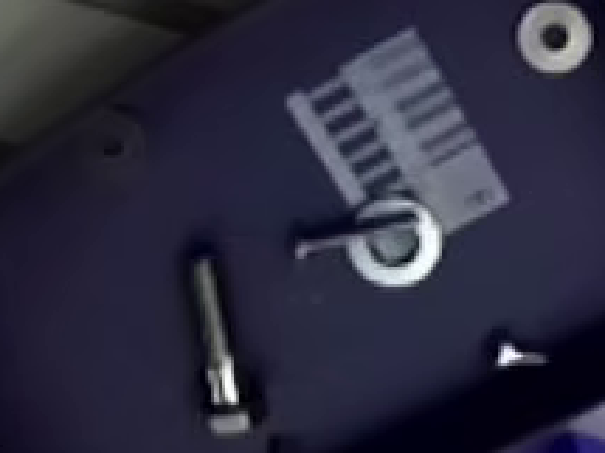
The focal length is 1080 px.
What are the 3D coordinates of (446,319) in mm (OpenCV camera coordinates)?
(37, 24, 279)

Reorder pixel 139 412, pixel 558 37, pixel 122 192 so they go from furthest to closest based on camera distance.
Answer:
1. pixel 139 412
2. pixel 122 192
3. pixel 558 37

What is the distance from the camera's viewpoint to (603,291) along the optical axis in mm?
274

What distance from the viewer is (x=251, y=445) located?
29.6 centimetres

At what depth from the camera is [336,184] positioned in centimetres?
26.9

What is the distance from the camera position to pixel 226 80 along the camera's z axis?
0.262 m

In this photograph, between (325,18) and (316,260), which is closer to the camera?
(325,18)

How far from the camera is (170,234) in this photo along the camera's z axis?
0.908 feet

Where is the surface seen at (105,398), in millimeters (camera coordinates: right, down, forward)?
(-55, 47, 294)

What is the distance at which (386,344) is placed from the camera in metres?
0.283

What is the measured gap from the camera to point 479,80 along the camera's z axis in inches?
10.13

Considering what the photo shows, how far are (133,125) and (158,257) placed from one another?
36 mm

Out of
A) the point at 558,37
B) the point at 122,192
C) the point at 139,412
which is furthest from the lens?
the point at 139,412

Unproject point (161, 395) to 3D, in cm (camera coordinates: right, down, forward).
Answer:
(-3.9, 4.6, 29.3)

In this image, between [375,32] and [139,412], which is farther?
[139,412]

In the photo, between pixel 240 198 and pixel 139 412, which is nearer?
pixel 240 198

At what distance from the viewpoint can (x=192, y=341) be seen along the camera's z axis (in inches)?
11.29

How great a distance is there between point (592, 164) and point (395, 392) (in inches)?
3.18

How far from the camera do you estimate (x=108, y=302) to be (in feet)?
0.932

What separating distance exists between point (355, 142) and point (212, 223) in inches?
1.66

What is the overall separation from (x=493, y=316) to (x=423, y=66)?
0.225 feet

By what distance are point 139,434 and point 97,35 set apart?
11.2cm

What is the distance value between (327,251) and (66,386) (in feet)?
0.275
